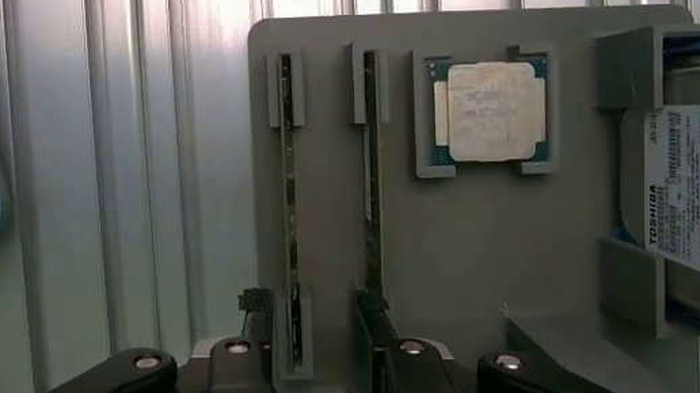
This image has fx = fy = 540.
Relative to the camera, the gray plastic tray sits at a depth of 24.8 centimeters.
